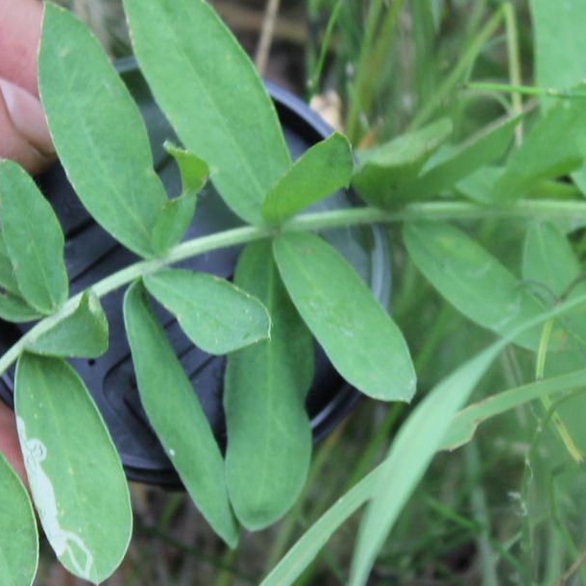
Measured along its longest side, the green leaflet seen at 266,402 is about 1.6 in.
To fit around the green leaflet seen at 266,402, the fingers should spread 0.5 in.
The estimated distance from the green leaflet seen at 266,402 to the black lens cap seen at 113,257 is 1.5 in.
